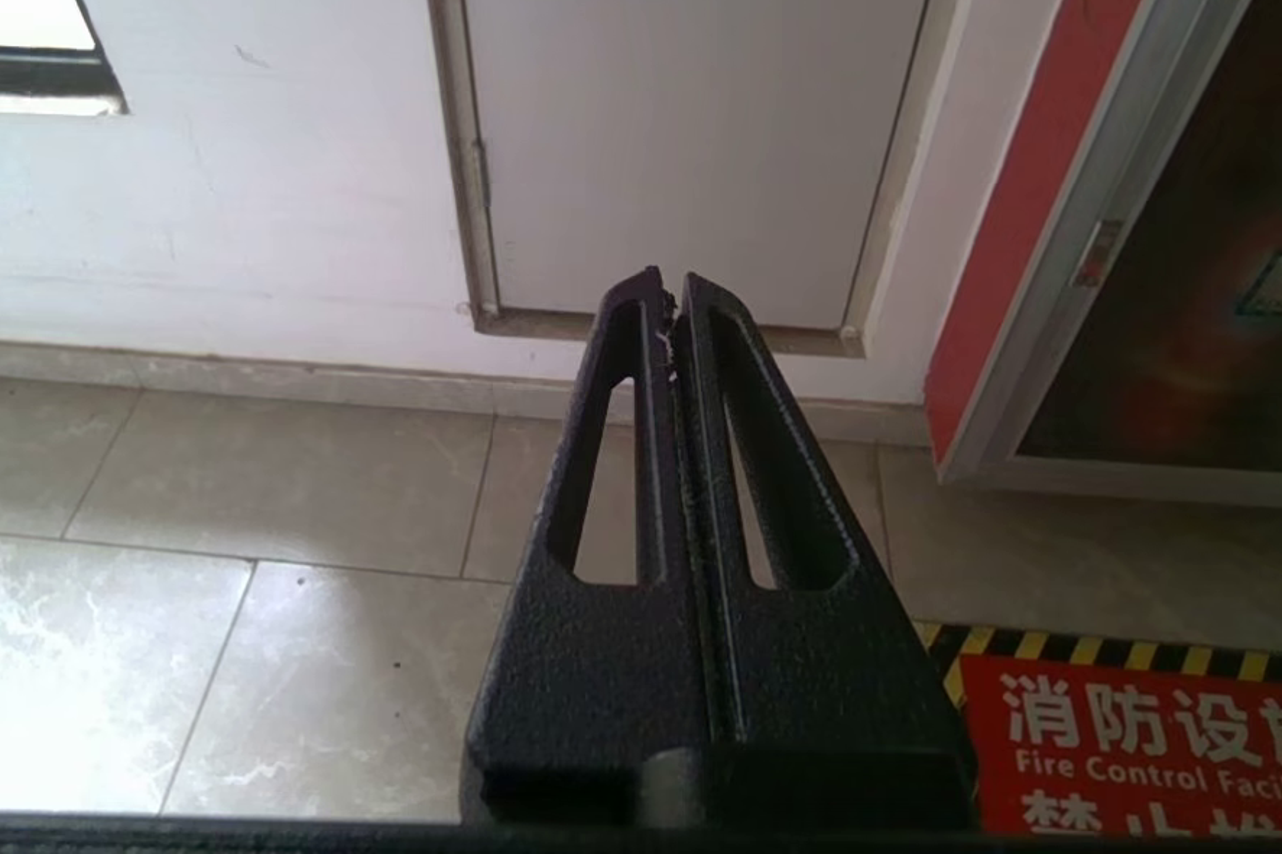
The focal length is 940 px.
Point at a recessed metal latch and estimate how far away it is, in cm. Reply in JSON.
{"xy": [1102, 242], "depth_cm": 92.6}
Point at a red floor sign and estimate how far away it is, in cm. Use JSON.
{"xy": [1122, 750], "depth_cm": 113.4}
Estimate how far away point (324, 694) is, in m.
1.20
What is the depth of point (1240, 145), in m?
0.84
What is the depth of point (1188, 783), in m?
1.11
